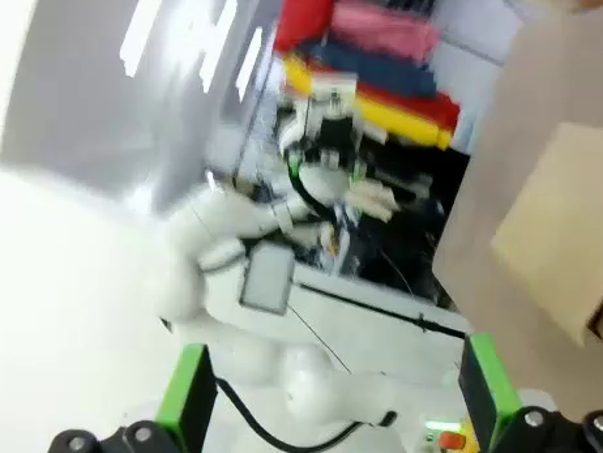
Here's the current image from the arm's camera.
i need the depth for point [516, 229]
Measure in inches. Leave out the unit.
22.3
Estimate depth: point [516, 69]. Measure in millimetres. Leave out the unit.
884
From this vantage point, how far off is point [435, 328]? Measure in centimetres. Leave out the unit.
125.2
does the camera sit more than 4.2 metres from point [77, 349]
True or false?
false
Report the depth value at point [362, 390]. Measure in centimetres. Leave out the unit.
88.8
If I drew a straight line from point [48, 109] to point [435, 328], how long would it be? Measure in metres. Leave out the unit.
2.172
